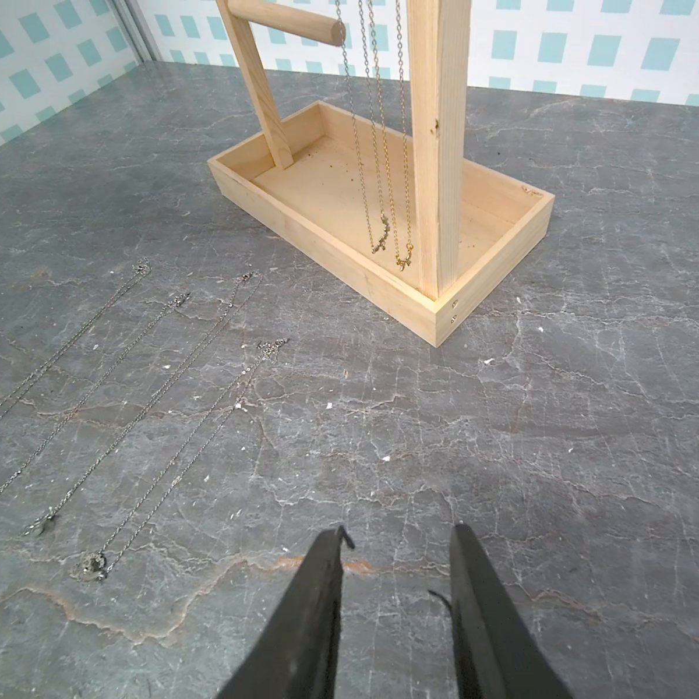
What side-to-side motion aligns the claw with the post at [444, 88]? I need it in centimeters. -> Right: 2.1 centimeters.
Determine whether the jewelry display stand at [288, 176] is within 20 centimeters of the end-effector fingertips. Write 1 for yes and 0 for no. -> 0
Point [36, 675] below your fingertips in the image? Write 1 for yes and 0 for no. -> 1.
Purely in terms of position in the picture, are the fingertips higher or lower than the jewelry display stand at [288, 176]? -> Lower.
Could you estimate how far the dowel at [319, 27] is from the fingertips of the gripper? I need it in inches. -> ~12.8 inches.
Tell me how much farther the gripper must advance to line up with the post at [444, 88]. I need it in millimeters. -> ~148 millimeters.
